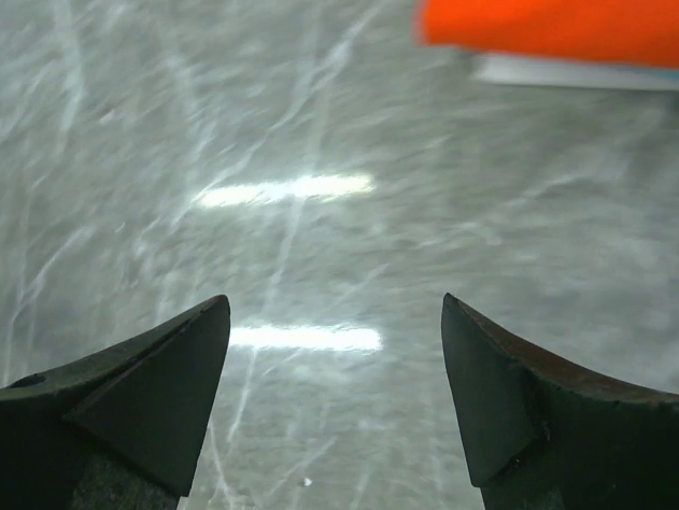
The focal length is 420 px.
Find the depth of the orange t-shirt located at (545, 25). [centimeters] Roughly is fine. Its depth is about 21 cm.
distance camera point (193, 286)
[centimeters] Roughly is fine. 39 cm, roughly.
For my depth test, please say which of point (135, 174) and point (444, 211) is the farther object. Point (135, 174), it's more distant.
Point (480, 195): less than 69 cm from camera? Yes.
